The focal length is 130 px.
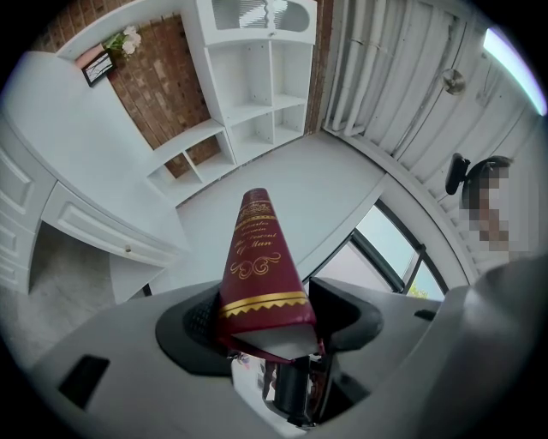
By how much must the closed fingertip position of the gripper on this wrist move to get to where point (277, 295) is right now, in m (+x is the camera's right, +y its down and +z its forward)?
(-0.005, -0.006, -0.036)

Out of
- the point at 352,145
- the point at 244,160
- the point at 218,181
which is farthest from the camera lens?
the point at 352,145

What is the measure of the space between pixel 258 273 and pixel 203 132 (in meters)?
0.776

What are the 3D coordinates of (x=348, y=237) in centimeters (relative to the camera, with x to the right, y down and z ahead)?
(74.7, 18.7, 118.4)

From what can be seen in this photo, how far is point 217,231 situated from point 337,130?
5.319ft

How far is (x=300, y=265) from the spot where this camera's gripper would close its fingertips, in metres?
0.788

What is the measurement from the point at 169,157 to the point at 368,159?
1885mm

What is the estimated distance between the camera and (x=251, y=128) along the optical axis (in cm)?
88.4

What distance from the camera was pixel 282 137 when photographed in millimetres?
913

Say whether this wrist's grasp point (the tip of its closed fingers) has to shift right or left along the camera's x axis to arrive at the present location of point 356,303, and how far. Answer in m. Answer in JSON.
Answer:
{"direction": "right", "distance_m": 0.041}

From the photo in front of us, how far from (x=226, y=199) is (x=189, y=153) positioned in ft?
1.560

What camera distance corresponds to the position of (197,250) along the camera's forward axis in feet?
3.002

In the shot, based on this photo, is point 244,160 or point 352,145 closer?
point 244,160

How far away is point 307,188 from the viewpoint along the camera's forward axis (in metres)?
1.102

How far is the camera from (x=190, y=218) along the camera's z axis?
1036 mm

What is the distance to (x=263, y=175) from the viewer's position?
1184 millimetres

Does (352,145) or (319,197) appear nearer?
(319,197)

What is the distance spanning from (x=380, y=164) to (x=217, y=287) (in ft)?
5.834

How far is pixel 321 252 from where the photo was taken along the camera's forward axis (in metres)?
0.859

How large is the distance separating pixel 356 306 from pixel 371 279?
1.469 metres

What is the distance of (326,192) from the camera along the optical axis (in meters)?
1.077

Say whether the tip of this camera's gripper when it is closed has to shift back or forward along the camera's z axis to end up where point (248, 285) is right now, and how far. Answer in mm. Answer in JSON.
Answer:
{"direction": "back", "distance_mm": 29}

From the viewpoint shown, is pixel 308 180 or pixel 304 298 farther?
pixel 308 180

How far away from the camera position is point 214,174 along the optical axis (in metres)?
0.771

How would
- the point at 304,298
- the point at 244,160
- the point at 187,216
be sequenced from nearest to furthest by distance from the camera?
the point at 304,298 < the point at 244,160 < the point at 187,216

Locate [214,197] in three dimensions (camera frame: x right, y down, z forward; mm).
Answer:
(-532, -196, 1106)

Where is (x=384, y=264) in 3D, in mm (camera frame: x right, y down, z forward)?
(1101, 450, 1020)
